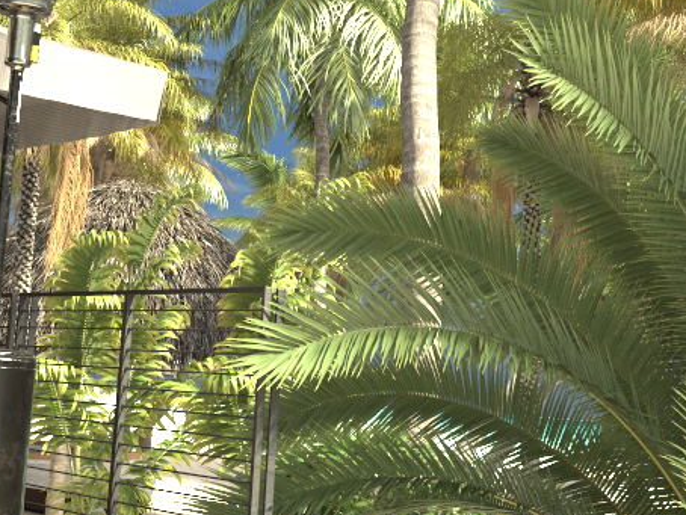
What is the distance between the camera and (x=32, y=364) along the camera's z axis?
13.8 feet

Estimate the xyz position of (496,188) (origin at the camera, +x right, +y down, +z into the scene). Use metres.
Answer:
(2.41, -1.11, 21.26)

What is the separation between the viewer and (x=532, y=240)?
587cm

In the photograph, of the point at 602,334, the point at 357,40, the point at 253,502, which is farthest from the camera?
the point at 357,40

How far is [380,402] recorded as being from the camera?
638 centimetres

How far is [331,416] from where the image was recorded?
648cm

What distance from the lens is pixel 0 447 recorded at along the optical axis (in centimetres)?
410

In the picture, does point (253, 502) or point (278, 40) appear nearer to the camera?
point (253, 502)

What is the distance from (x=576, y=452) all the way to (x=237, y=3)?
82.5 ft

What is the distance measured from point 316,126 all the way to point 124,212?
7359 millimetres

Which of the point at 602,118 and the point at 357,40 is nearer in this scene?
the point at 602,118

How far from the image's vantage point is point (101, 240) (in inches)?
536

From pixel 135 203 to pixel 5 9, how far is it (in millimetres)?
20626

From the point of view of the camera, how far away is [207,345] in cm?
2264

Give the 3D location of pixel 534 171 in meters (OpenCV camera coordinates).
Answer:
(0.97, -0.44, 6.87)

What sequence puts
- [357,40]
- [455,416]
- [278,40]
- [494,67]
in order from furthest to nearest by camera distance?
[357,40] > [278,40] > [494,67] > [455,416]

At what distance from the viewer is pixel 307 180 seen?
40231mm

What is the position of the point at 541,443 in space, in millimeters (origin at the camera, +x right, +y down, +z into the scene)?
(876, 815, 6103)

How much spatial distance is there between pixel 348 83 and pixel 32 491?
40.4 ft

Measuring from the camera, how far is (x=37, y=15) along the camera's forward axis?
4.35 m

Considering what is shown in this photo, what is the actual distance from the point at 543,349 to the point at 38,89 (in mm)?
2097

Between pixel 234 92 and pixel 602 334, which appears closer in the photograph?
pixel 602 334

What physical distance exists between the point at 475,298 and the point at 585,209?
1837 millimetres
